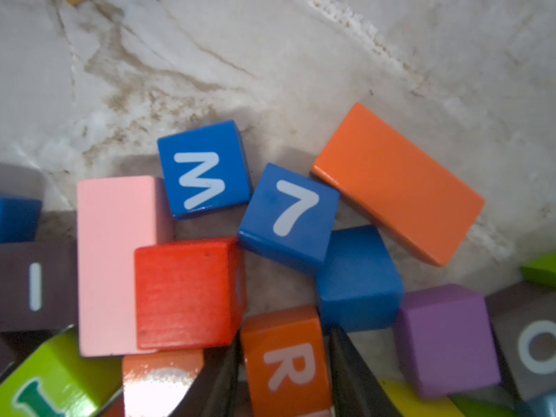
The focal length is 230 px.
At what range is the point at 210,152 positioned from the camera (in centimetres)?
8.7

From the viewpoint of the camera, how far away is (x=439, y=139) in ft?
0.328

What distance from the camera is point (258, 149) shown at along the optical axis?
10.2 centimetres

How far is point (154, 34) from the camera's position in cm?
10.5

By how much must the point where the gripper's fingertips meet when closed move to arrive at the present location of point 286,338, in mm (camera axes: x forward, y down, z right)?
(-12, -7, 0)

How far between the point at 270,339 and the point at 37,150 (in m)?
0.123

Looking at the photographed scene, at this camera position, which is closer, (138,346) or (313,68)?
(138,346)

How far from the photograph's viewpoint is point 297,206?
3.20 inches

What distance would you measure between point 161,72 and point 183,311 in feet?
0.307

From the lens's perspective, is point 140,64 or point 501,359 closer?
point 501,359

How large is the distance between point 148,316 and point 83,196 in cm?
5.0

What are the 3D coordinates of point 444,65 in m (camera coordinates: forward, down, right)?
(0.101, -0.059, 0.074)

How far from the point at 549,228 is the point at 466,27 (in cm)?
9.0

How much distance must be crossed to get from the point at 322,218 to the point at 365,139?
1.28 inches

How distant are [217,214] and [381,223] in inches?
2.62

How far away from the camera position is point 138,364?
85 millimetres

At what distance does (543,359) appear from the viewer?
8.2cm

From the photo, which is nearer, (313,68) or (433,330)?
(433,330)

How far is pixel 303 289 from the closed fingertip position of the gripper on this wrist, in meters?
0.020

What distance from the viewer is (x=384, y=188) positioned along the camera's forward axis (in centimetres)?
8.5

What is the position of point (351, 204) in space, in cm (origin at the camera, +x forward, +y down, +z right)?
(9.1, -0.1, 2.9)

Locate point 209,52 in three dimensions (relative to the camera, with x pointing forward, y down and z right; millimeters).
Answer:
(104, -64, -30)

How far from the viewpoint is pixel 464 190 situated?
84 mm

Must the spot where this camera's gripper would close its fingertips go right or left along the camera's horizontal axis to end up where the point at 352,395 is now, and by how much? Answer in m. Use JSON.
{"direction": "right", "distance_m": 0.018}
